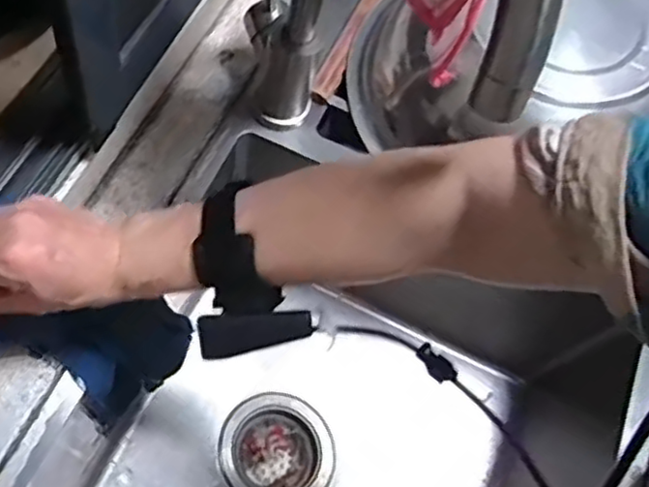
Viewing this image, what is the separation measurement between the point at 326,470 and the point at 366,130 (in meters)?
0.323

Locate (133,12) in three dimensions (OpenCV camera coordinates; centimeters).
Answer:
(-13.8, -16.8, 48.4)

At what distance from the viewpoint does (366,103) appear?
0.633 meters

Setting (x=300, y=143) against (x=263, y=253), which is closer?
(x=263, y=253)

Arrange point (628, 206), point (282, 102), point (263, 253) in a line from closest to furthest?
point (628, 206), point (263, 253), point (282, 102)

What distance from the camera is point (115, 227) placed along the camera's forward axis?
418mm

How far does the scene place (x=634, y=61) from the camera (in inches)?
22.49

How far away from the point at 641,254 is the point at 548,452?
0.456 metres

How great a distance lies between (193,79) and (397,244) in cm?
32.4

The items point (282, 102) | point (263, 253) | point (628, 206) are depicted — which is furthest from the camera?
point (282, 102)

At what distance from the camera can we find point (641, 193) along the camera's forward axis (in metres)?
0.294

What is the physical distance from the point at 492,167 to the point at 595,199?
0.053m

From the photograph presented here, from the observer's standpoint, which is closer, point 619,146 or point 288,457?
point 619,146

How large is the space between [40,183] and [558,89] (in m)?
0.392

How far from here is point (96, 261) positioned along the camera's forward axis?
1.306 ft

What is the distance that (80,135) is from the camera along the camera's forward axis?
49.4 centimetres

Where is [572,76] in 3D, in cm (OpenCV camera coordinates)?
(18.0, -12.6, 55.7)

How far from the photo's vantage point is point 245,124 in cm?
61.7

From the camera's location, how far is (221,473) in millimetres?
664

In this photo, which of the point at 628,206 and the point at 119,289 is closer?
the point at 628,206

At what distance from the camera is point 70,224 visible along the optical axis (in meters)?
0.400

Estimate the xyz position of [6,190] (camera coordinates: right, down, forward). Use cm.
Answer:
(-23.3, -3.9, 47.8)

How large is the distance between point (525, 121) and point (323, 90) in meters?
0.180
